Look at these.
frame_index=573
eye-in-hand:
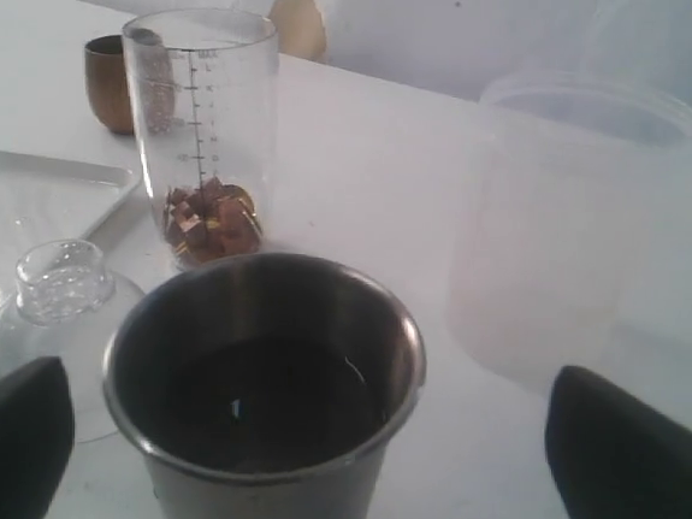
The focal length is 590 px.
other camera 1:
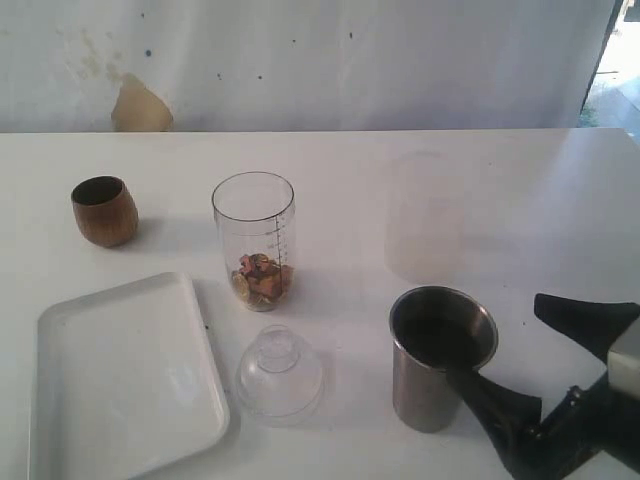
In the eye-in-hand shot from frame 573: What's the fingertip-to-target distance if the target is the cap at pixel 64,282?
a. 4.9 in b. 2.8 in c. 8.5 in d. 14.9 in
c.
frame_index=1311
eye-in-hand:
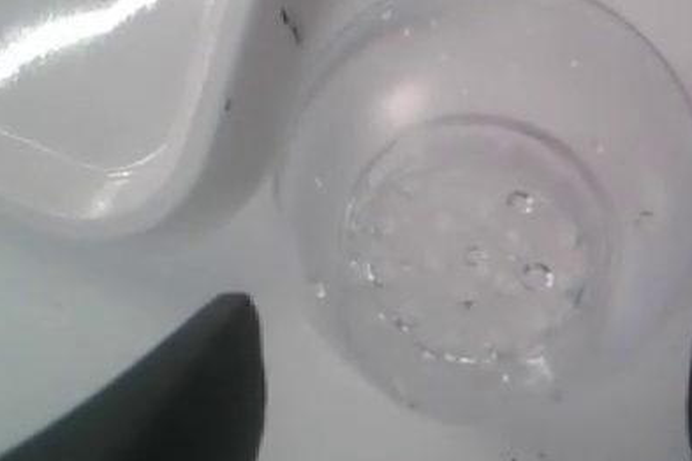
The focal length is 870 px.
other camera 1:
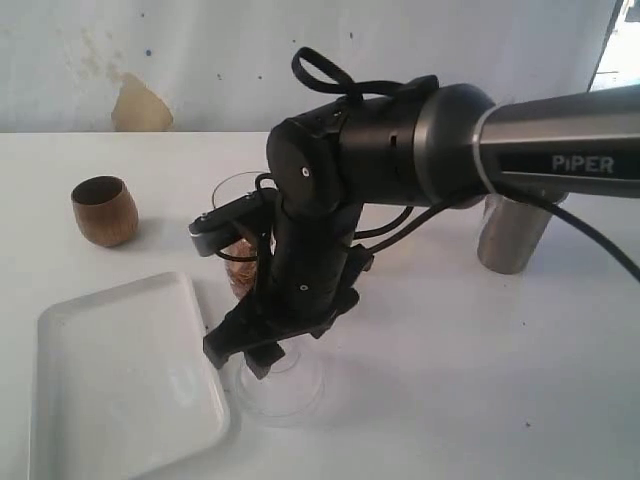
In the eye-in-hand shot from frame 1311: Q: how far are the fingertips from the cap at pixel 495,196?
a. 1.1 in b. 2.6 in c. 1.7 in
b.
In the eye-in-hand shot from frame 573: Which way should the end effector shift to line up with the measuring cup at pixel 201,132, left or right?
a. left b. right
a.
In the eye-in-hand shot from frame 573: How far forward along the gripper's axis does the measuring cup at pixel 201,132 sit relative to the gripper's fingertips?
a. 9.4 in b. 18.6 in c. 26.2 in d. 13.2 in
a.
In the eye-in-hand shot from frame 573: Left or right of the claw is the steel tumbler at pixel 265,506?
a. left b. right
a.
